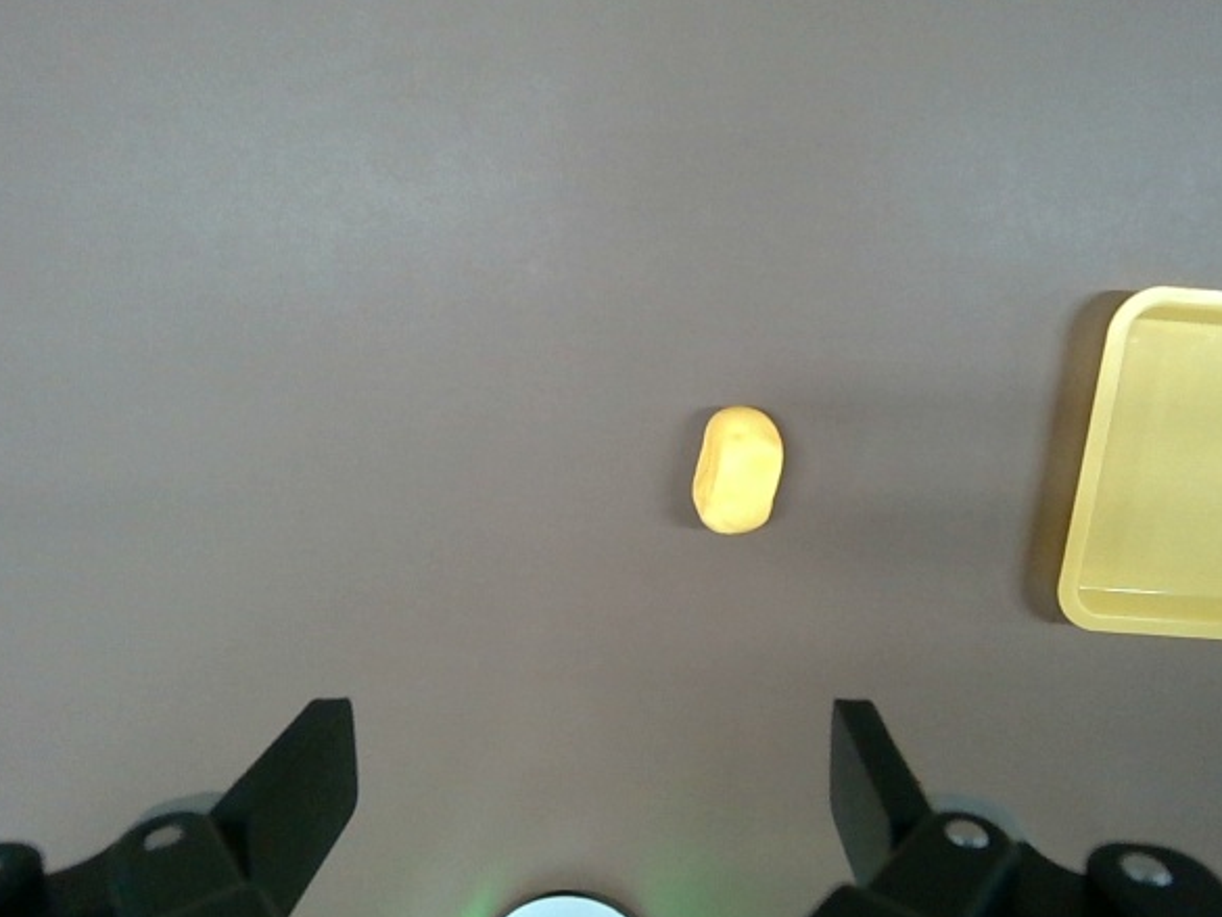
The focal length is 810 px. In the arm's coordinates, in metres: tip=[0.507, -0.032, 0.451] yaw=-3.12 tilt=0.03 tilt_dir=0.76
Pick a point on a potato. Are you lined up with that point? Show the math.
Potato: at (738, 468)
Spot straight below the gripper: (647, 463)
Gap right in the picture ~ 0.064 m
Gap up in the picture ~ 0.002 m
Picture right, in the arm's axes = (cos(yaw), sin(yaw)) = (cos(-3.12), sin(-3.12)) = (-1.000, -0.022)
Picture up, in the arm's axes = (-sin(yaw), cos(yaw)) = (0.022, -1.000)
Move = gap right * picture right + gap up * picture up = 0.064 * (-1.000, -0.022) + 0.002 * (0.022, -1.000) = (-0.064, -0.003) m
Goal = tip + move = (0.507, -0.032) + (-0.064, -0.003) = (0.443, -0.035) m
Length of the move = sqrt((-0.064)**2 + (-0.003)**2) = 0.064 m
Lined up (within 0.02 m)? 0.064 >= 0.02, so no
